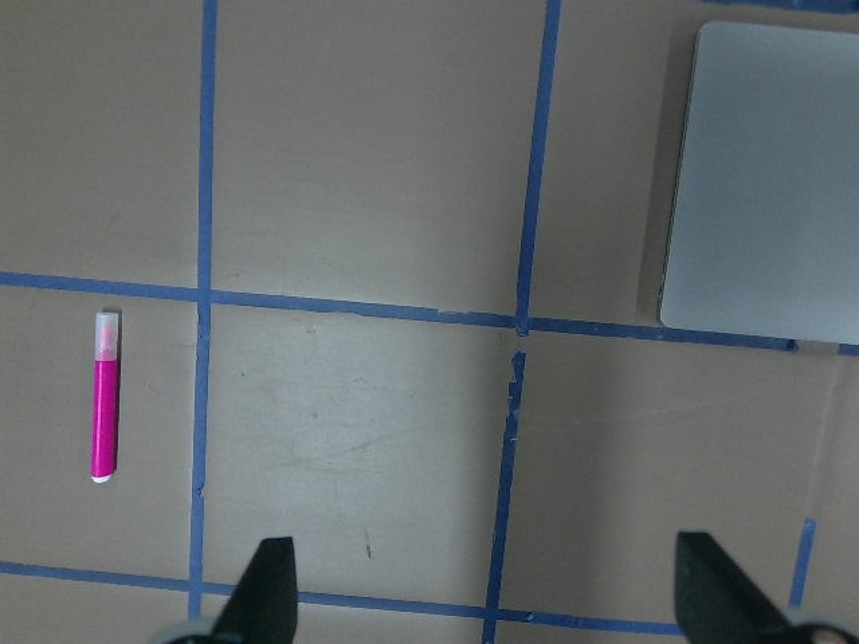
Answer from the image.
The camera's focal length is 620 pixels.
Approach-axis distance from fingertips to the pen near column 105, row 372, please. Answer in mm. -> about 314mm
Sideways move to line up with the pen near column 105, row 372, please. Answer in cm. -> 26.6cm left
